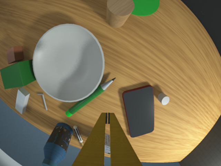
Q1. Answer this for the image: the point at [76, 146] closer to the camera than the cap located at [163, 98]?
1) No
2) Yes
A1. 1) No

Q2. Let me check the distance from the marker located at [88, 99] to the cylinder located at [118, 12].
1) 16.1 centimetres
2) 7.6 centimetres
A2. 1) 16.1 centimetres

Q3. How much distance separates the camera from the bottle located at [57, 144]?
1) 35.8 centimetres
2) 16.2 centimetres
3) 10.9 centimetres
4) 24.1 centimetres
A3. 2) 16.2 centimetres

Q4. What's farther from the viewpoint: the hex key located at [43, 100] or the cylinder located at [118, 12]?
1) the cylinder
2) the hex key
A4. 2) the hex key

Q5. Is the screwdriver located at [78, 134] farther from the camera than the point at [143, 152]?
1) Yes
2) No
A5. 2) No

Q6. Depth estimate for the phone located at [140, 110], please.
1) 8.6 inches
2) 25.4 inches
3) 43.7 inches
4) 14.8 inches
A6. 1) 8.6 inches

